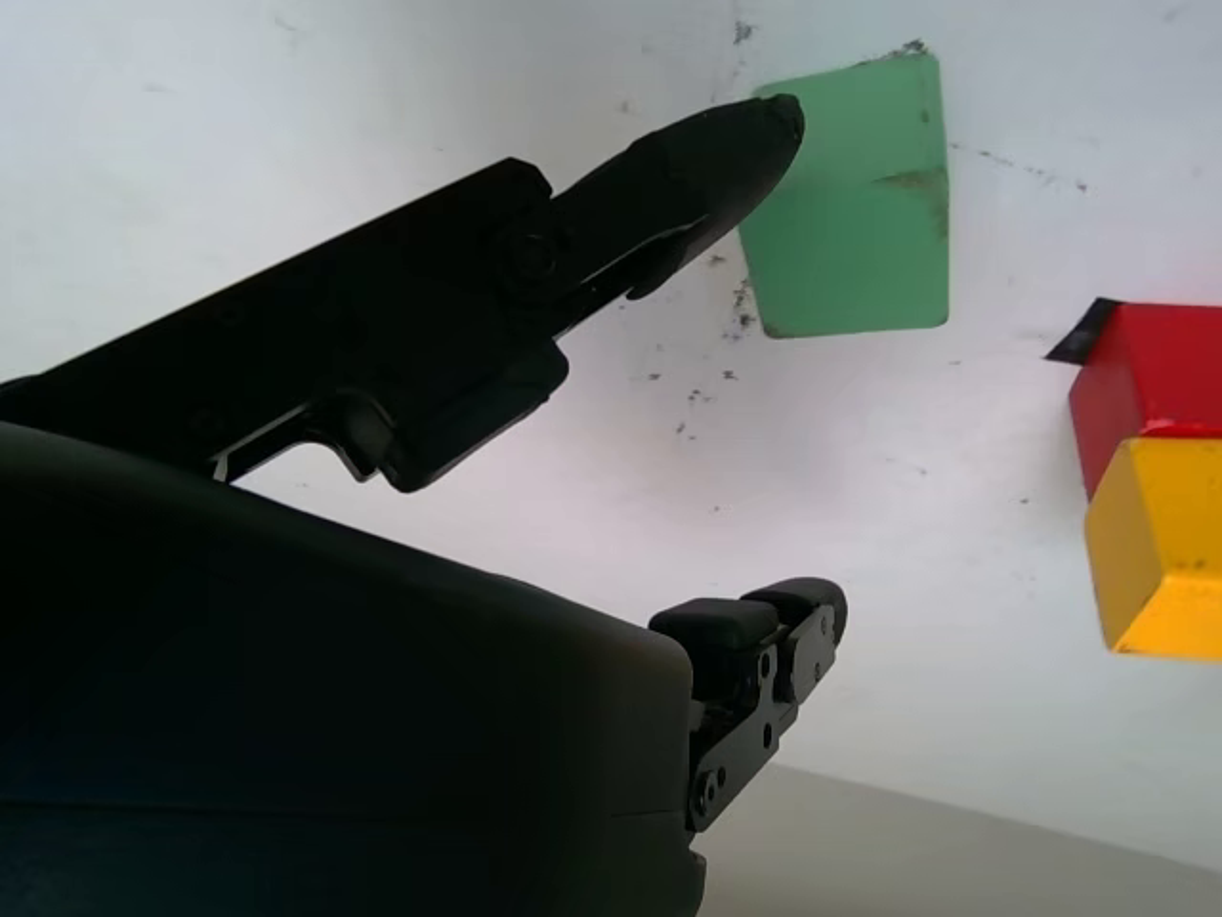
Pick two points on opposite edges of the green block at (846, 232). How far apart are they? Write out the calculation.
Actual size ≈ 6.4 cm
Opposite edges: (834, 72), (854, 333)
Apparent size = √((854 - 834)² + (333 - 72)²) = 262 px
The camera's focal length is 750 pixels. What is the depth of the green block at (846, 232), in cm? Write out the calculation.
Distance from the camera = focal length × actual size / apparent size = 750 × 6.4 / 262 = 18.3 cm
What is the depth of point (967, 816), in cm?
73.3
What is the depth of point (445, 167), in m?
0.24
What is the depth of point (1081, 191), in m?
0.20
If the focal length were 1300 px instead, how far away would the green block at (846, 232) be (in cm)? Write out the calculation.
Distance from the camera = focal length × actual size / apparent size = 1300 × 6.4 / 262 = 31.8 cm
